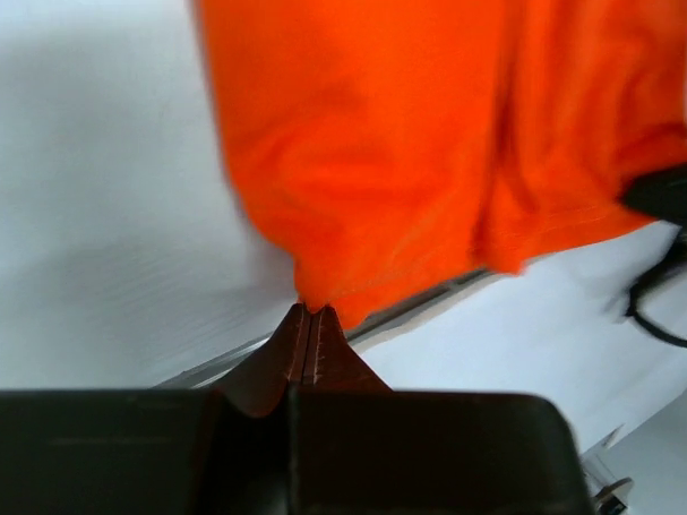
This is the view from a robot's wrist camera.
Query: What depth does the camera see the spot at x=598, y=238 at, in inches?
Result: 8.3 inches or so.
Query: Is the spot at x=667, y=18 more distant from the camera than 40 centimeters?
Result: No
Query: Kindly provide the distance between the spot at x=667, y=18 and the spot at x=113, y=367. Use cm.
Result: roughly 24.4 centimeters
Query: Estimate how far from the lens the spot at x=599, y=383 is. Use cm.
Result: I'd say 48.4 centimeters.
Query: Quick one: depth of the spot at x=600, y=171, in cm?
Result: That's 19.0 centimeters.
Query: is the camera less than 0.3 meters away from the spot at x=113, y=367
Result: Yes
